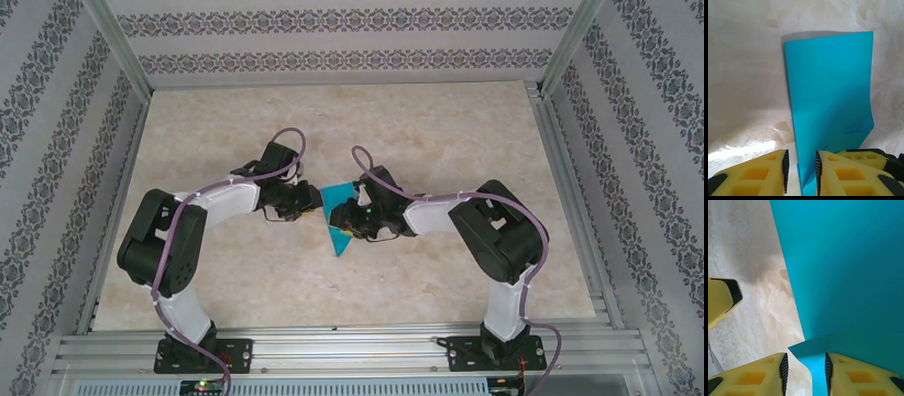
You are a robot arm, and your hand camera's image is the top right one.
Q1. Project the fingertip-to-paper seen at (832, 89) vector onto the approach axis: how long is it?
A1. 6.1 cm

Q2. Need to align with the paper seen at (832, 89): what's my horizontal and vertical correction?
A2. 2.6 cm right, 1.8 cm up

